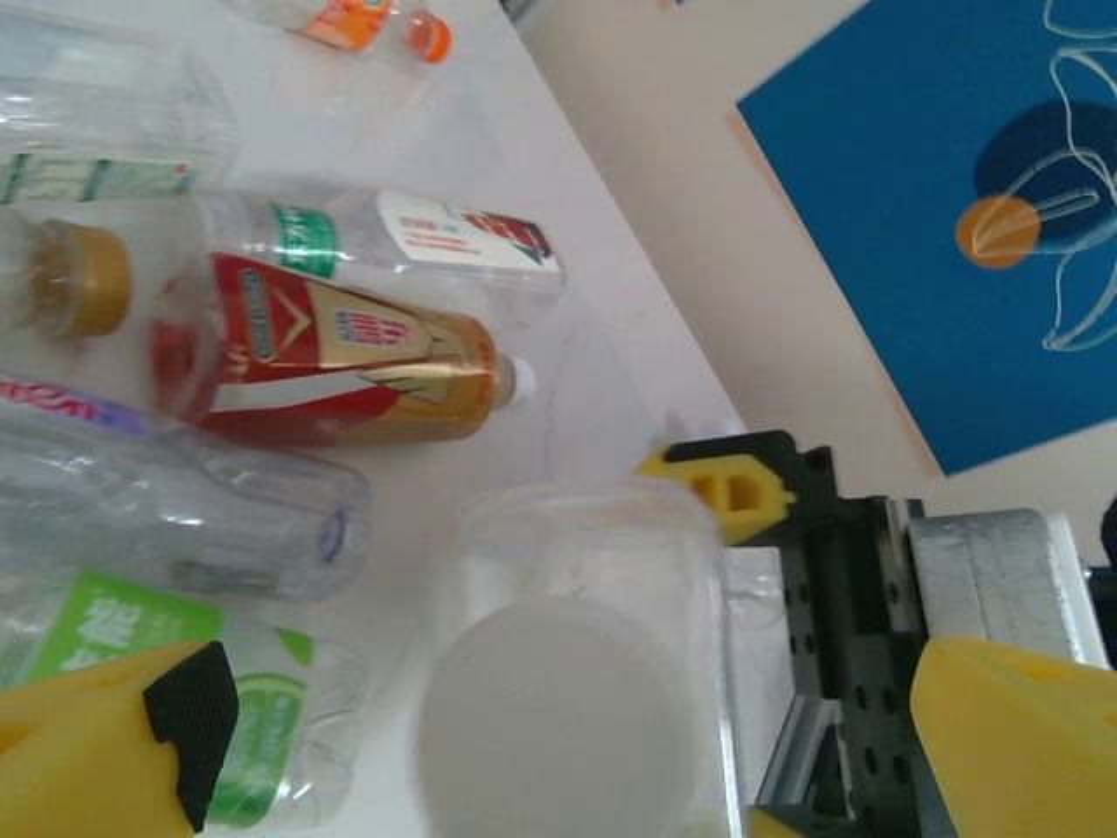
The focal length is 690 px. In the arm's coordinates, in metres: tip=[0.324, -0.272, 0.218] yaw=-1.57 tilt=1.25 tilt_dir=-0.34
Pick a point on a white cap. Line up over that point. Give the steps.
White cap: at (526, 384)
Where the gripper would land: (102, 823)
Offset right in the image: about 0.117 m
Offset up in the image: about 0.214 m
Image right, in the arm's axes = (cos(yaw), sin(yaw)) = (cos(-1.57), sin(-1.57)) = (0.001, -1.000)
Image up, in the arm's axes = (-sin(yaw), cos(yaw)) = (1.000, 0.001)
Move = offset right * image right + offset up * image up = 0.117 * (0.001, -1.000) + 0.214 * (1.000, 0.001) = (0.214, -0.117) m
Target = tip + move = (0.324, -0.272) + (0.214, -0.117) = (0.538, -0.389) m
Length of the move = sqrt(0.214^2 + (-0.117)^2) = 0.244 m
Lined up to begin with (within 0.02 m)? 0.244 >= 0.02, so no
